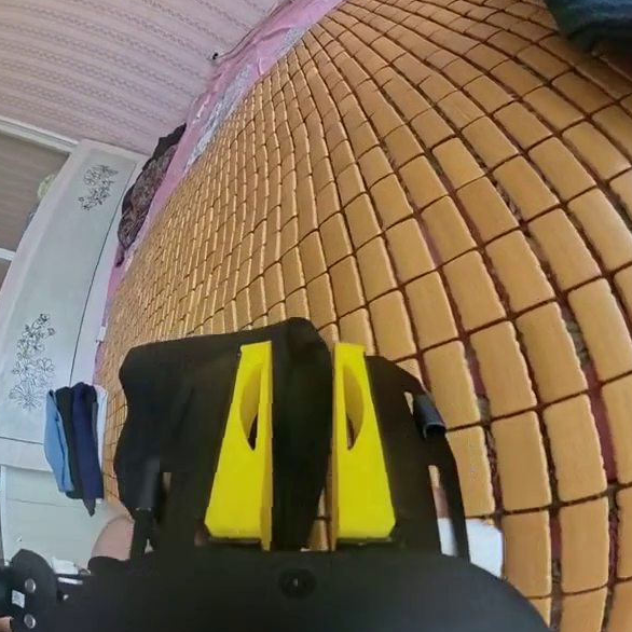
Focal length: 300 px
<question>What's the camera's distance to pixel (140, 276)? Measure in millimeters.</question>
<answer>About 669 millimeters.</answer>
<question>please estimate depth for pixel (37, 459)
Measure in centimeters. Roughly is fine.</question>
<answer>About 69 centimeters.</answer>
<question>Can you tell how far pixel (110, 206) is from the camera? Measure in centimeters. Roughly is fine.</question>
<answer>About 125 centimeters.</answer>
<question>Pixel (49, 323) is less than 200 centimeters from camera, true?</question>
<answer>Yes.</answer>
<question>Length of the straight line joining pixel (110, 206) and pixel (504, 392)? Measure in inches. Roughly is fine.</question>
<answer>About 67 inches.</answer>
